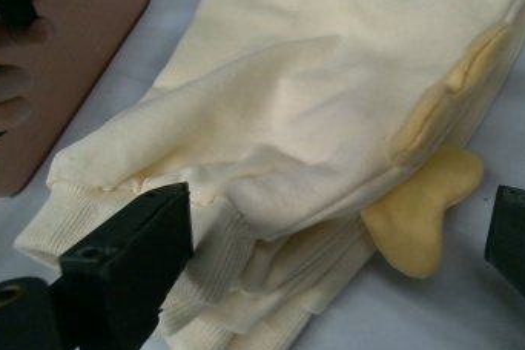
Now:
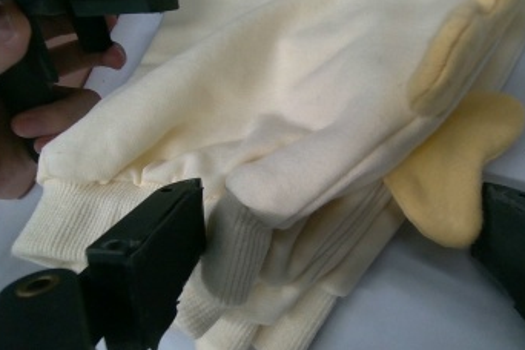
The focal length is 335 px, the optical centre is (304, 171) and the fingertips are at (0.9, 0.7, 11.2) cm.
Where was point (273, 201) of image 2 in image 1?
[266, 214]
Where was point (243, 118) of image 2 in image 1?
[241, 144]
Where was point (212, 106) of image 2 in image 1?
[214, 130]
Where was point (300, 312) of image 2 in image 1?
[274, 325]
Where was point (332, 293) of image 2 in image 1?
[307, 310]
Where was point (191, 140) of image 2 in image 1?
[191, 158]
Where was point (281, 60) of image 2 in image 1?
[281, 97]
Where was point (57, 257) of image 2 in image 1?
[53, 252]
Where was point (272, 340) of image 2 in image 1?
out of view
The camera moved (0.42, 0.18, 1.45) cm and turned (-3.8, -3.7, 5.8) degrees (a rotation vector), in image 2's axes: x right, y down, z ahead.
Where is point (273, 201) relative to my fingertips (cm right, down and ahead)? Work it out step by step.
In image 1: (266, 214)
Lens distortion: small
Corrected for the turn = (266, 214) rotated by (3.8, 3.7, -5.8) degrees = (291, 194)
Parallax in x = 291 - 273 = 18 px
Pixels from centre = 291 - 304 = -13 px
Depth = (focal length · move right - pixels from centre · move ahead) / parallax = (335 · 0.42 - (-13) · 1.45) / 18 = (140.7 - (-18.85)) / 18 = 159.55 / 18 = 8.9 cm
Right of the camera = (x - centre x) · depth / focal length = (273 - 304) · 8.9 / 335 = -0.8 cm
Down from the camera = (y - centre y) · depth / focal length = (201 - 171) · 8.9 / 335 = 0.8 cm
Offset = (right, down, depth) - fingertips = (-0.8, 0.8, 8.9) - (0.9, 0.7, 11.2) = (-1.7, 0.1, -2.3) cm
Between the fingers? yes
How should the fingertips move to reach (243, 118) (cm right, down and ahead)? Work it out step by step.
In image 1: (241, 144)
Lens distortion: small
Corrected for the turn = (241, 144) rotated by (3.8, 3.7, -5.8) degrees = (259, 127)
Parallax in x = 259 - 243 = 16 px
Pixels from centre = 259 - 304 = -45 px
Depth = (focal length · move right - pixels from centre · move ahead) / parallax = (335 · 0.42 - (-45) · 1.45) / 16 = (140.7 - (-65.25)) / 16 = 205.95 / 16 = 12.9 cm
Right of the camera = (x - centre x) · depth / focal length = (243 - 304) · 12.9 / 335 = -2.3 cm
Down from the camera = (y - centre y) · depth / focal length = (118 - 171) · 12.9 / 335 = -2.0 cm
Offset = (right, down, depth) - fingertips = (-2.3, -2.0, 12.9) - (0.9, 0.7, 11.2) = (-3.2, -2.7, 1.7) cm
Between the fingers? no
